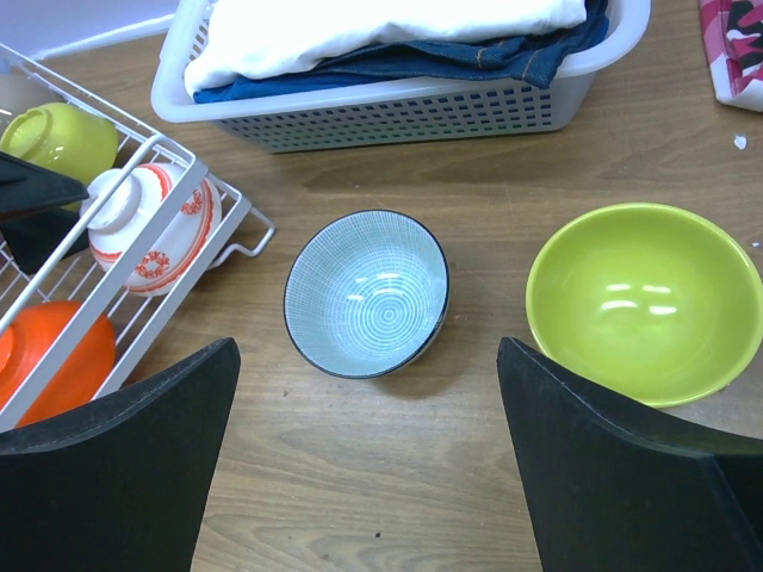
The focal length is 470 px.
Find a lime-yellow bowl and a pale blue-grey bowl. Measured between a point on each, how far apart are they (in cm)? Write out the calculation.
Lime-yellow bowl: at (645, 300), depth ≈ 27.2 cm
Pale blue-grey bowl: at (370, 280), depth ≈ 33.5 cm
Offset across the image ≈ 16.3 cm
Depth offset = 33.5 - 27.2 = 6.3 cm
Straight-line distance = √(offset across the image² + depth offset²) = √(16.3² + 6.3²) = 17.5 cm
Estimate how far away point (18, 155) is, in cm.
41.1
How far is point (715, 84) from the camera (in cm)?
32.1
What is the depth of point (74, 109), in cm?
43.6
